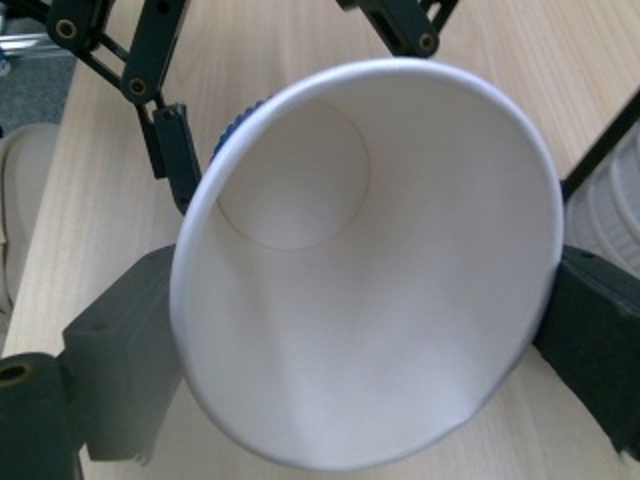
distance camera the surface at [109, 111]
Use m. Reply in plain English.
Measured from the camera, the surface at [109, 111] is 0.261 meters away.

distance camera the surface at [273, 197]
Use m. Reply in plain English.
Measured from the camera, the surface at [273, 197] is 0.148 meters away.

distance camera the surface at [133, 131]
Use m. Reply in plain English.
Measured from the camera, the surface at [133, 131] is 0.253 meters away.

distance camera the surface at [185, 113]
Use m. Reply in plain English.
Measured from the camera, the surface at [185, 113] is 0.138 meters away.

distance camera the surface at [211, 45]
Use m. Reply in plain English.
Measured from the camera, the surface at [211, 45] is 0.290 meters away.

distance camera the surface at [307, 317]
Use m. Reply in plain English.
Measured from the camera, the surface at [307, 317] is 0.115 meters away.

